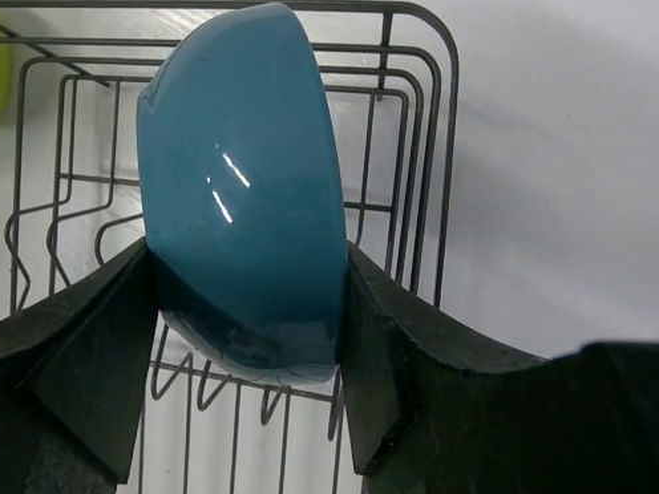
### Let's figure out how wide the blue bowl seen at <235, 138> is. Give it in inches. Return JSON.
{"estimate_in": 2}

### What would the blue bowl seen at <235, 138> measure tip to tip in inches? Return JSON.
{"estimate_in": 4}

